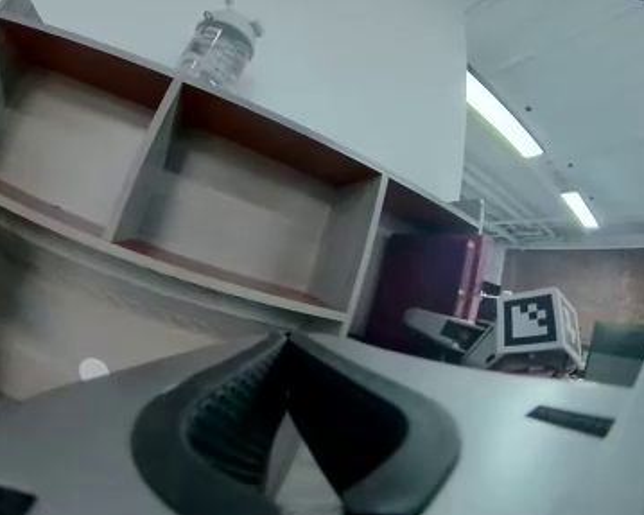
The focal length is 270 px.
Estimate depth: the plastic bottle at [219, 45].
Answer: 26.6 centimetres
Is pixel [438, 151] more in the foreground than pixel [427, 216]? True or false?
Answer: false
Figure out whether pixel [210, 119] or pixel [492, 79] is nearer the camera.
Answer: pixel [210, 119]
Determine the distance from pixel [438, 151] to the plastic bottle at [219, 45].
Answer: 54.9 centimetres
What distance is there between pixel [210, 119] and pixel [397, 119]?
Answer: 41.6 centimetres
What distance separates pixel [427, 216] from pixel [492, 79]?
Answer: 212.8 centimetres
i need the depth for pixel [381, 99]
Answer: 52.5 centimetres
